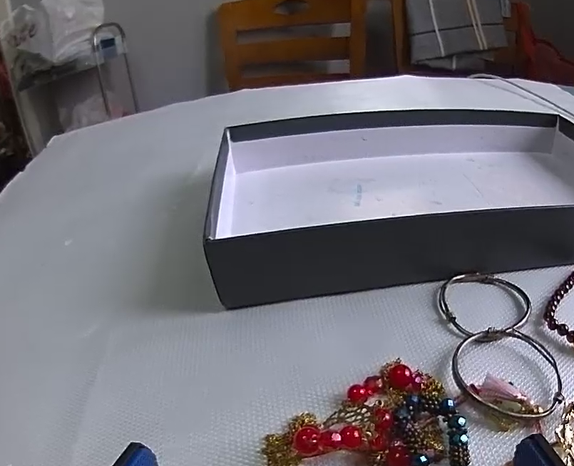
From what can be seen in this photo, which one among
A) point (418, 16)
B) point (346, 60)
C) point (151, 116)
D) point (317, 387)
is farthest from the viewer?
point (346, 60)

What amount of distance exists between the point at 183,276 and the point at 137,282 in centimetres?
2.9

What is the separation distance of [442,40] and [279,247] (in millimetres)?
1154

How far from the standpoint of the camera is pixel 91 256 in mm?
282

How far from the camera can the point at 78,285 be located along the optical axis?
256 mm

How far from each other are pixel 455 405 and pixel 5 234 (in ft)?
1.257

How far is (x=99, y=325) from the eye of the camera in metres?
0.219

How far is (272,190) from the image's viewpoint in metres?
0.319

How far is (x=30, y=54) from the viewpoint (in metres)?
0.971

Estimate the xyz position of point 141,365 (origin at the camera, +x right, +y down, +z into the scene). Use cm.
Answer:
(-6.9, 5.9, 19.1)

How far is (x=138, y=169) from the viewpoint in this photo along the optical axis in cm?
41.0

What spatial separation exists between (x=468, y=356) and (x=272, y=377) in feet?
0.278

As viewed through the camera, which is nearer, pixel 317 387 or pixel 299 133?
pixel 317 387

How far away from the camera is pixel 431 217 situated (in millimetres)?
193

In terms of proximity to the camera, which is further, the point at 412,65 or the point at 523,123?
the point at 412,65

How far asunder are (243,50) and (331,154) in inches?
39.54

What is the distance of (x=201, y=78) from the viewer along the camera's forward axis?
1305mm

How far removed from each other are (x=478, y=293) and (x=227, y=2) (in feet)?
4.002

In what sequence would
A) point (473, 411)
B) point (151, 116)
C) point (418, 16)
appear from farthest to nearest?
point (418, 16), point (151, 116), point (473, 411)

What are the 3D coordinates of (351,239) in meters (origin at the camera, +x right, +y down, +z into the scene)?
(0.029, 0.003, 0.197)

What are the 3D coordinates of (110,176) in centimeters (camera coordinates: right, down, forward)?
(-17.3, -6.1, 40.6)

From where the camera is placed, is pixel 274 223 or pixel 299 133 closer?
pixel 274 223

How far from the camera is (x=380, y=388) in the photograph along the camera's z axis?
6.23 inches
